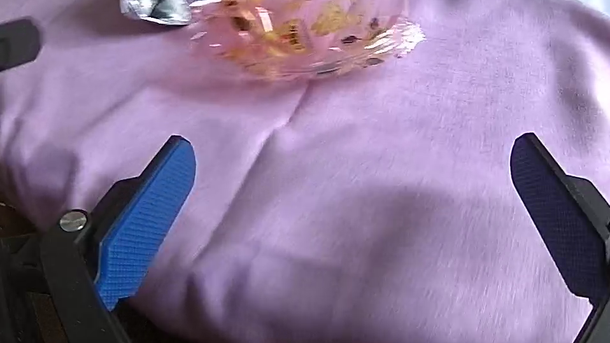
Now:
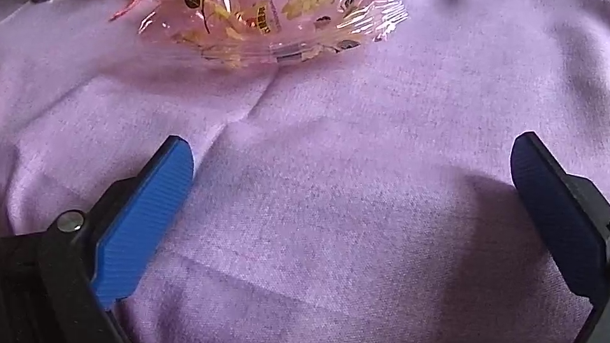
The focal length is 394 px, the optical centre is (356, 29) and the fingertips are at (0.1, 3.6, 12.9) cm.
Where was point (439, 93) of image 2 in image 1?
[450, 102]
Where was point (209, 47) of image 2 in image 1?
[252, 63]
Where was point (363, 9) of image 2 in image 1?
[386, 32]
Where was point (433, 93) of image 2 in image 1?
[445, 102]
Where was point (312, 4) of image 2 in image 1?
[339, 24]
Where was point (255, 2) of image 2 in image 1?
[287, 21]
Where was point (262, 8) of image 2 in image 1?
[293, 26]
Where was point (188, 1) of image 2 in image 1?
[236, 25]
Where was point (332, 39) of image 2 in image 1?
[361, 58]
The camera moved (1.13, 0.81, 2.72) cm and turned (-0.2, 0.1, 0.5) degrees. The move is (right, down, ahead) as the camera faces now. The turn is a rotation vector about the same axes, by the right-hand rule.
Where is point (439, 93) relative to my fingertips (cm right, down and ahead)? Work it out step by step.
Match in image 1: (450, 102)
Lens distortion: too large to triangulate
Depth by eye ≈ 14.9 cm
Right of the camera = (x - centre x) × depth / focal length = (439 - 356) × 14.9 / 394 = 3.1 cm
Down from the camera = (y - centre y) × depth / focal length = (93 - 29) × 14.9 / 394 = 2.4 cm
From the fingertips = (right, down, depth) - fingertips = (3.1, 2.4, 14.9) - (0.1, 3.6, 12.9) = (3.0, -1.2, 2.0) cm
If I closed now, would that point be between the fingertips? no
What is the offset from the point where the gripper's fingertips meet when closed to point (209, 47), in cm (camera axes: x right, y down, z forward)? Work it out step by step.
Match in image 1: (252, 63)
Lens distortion: too large to triangulate
Depth by eye ≈ 14.9 cm
Right of the camera ≈ -5.8 cm
Down from the camera ≈ 0.7 cm
From the fingertips = (right, down, depth) - fingertips = (-5.8, 0.7, 14.9) - (0.1, 3.6, 12.9) = (-5.9, -2.9, 2.0) cm
If I closed now, would that point be between the fingertips? no
